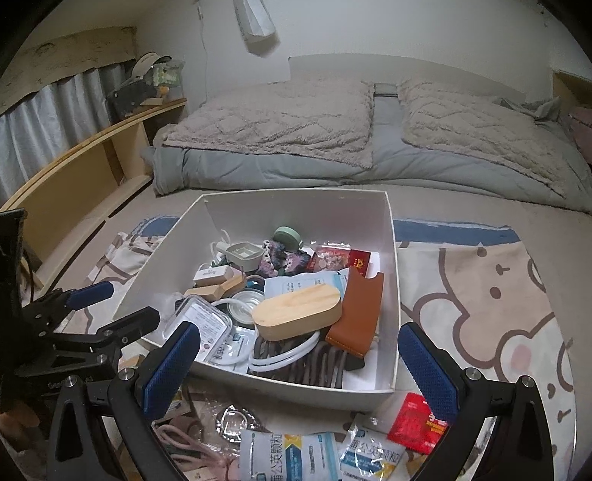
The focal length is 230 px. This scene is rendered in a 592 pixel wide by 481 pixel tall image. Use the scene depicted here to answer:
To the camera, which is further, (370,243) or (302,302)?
(370,243)

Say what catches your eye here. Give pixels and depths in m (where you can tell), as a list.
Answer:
- wooden oval block [298,312]: 0.215 m
- grey duvet [283,163]: 0.647 m
- wooden shelf [86,167]
- white cable [285,355]
- red sachet [414,424]: 0.161 m
- printed sheet [488,284]: 0.285 m

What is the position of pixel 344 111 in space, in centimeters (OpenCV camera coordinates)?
(14.6, -40.3, 63.7)

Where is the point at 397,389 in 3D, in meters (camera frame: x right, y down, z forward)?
(0.114, 0.166, 0.205)

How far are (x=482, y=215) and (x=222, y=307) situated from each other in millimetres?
606

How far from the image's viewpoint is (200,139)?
2.176ft

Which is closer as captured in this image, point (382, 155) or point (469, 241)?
point (469, 241)

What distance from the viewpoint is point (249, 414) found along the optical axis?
0.19 m

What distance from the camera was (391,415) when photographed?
182mm

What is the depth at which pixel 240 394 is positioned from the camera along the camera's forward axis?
0.715 ft

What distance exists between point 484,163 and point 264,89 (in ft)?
2.70

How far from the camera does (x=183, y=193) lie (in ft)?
2.36

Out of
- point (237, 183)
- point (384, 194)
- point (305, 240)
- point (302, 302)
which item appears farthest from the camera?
point (237, 183)

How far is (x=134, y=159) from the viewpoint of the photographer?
0.84m

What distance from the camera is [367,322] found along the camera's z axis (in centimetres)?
22.5

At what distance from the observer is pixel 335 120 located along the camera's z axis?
62.3 cm

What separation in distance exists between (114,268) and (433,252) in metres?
0.64

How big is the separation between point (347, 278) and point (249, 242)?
0.21 metres
